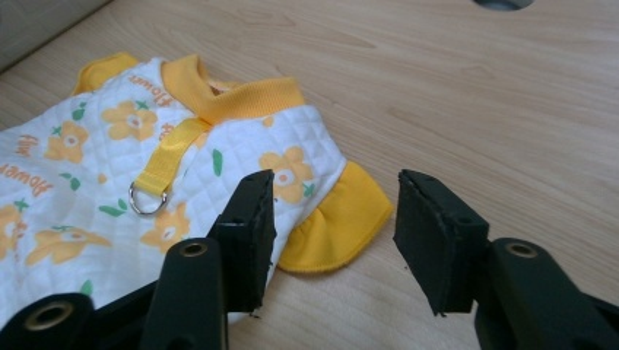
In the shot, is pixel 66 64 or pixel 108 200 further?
pixel 66 64

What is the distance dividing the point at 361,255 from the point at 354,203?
2.6cm

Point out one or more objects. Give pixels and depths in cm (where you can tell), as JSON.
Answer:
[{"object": "yellow ruffled sleeve", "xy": [339, 219], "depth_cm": 15.4}, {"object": "metal ring", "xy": [148, 197]}]

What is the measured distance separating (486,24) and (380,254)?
0.201 meters

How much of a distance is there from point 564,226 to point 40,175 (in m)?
0.274

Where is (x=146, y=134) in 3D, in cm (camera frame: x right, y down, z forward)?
(-9.5, -2.3, 18.5)

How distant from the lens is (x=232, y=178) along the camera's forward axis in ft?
0.511

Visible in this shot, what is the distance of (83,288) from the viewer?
0.431 ft

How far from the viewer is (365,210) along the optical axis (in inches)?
6.05

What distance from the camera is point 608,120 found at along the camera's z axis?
18.3cm

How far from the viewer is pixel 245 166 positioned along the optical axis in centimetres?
15.5

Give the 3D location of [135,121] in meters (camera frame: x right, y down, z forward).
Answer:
(-0.103, -0.031, 0.187)

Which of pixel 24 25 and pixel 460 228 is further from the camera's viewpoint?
pixel 24 25

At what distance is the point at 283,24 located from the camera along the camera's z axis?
0.264m

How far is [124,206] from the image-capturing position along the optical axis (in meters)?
0.172

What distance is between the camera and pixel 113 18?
0.298 m

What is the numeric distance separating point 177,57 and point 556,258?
281mm

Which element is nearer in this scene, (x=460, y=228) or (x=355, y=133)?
(x=460, y=228)
